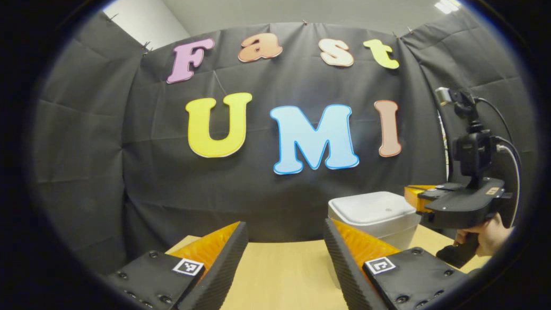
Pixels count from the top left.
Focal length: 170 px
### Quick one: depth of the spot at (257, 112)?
0.767m.

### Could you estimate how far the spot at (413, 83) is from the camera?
0.730m.

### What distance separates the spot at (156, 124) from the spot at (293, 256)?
1.029m.

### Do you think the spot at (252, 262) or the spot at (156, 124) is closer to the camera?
The spot at (252, 262).

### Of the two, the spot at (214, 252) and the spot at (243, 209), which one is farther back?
The spot at (243, 209).

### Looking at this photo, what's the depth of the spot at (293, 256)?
0.590m.

